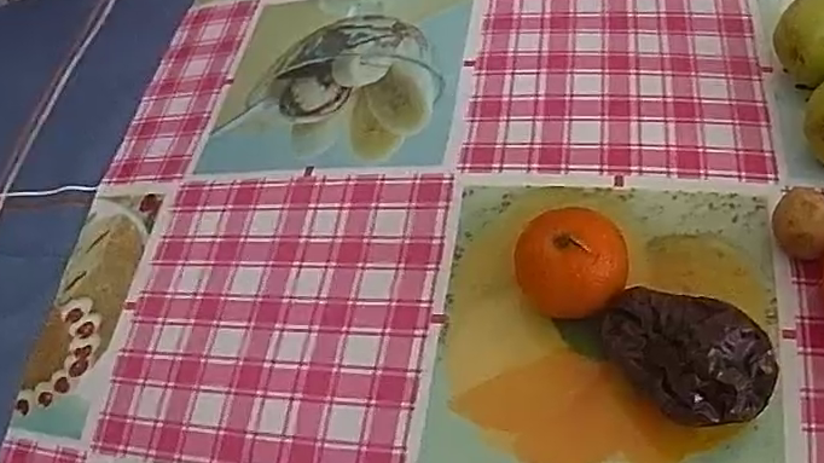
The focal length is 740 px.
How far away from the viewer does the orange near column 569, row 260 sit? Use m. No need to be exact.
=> 0.22 m.
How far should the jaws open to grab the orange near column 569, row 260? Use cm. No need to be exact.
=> 4 cm.
